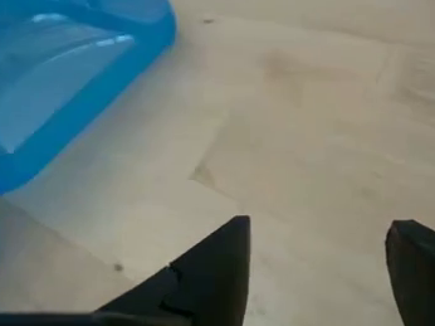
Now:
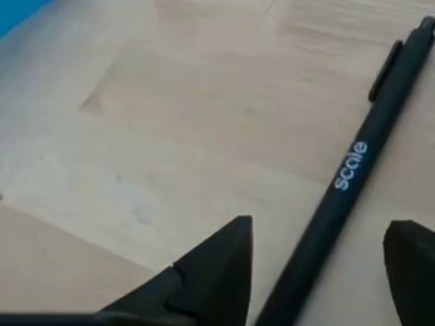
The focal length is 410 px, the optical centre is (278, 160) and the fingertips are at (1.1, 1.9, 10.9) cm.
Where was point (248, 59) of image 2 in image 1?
[361, 131]
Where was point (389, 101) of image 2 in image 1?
out of view
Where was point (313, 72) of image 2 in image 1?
out of view
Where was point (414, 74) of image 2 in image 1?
out of view
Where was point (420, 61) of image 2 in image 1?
out of view
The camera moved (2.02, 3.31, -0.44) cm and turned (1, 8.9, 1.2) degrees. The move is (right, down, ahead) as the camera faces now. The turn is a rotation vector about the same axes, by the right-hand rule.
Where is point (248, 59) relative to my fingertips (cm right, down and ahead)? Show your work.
In image 1: (361, 131)
Lens distortion: small
Corrected for the turn = (361, 131) rotated by (-1, -8.9, -1.2) degrees = (296, 138)
Parallax in y = 138 - 59 = 79 px
Pixels from centre = 138 - 160 = -22 px
Depth = (focal length * move down - pixels from centre * move ahead) / parallax = (410 * 3.31 - (-22) * (-0.44)) / 79 = (1357.1 - 9.68) / 79 = 1347.42 / 79 = 17.1 cm
Right of the camera = (x - centre x) * depth / focal length = (248 - 278) * 17.1 / 410 = -1.3 cm
Down from the camera = (y - centre y) * depth / focal length = (59 - 160) * 17.1 / 410 = -4.2 cm
From the fingertips = (right, down, depth) - fingertips = (-1.3, -4.2, 17.1) - (1.1, 1.9, 10.9) = (-2.4, -6.1, 6.2) cm
Between the fingers? no
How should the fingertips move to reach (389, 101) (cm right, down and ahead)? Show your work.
In image 1: out of view, so can't triangulate
Depth ≈ 14.0 cm
Right of the camera = (x - centre x) * depth / focal length = (389 - 278) * 14.0 / 410 = 3.8 cm
Down from the camera = (y - centre y) * depth / focal length = (101 - 160) * 14.0 / 410 = -2.0 cm
From the fingertips = (right, down, depth) - fingertips = (3.8, -2.0, 14.0) - (1.1, 1.9, 10.9) = (2.7, -3.9, 3.1) cm
Between the fingers? no
